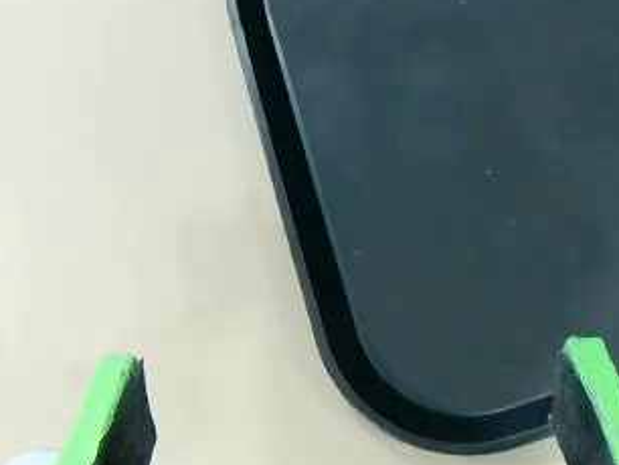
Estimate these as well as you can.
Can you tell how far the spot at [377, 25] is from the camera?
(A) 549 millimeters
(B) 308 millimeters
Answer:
B
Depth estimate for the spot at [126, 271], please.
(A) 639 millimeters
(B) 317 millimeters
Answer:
B
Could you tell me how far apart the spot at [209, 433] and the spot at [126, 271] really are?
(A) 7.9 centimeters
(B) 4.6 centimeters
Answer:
A
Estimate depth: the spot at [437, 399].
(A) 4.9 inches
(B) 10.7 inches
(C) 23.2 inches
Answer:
B
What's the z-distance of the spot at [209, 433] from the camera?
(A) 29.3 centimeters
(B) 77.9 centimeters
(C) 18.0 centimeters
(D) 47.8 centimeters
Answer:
A
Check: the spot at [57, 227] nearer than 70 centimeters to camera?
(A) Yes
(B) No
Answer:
A
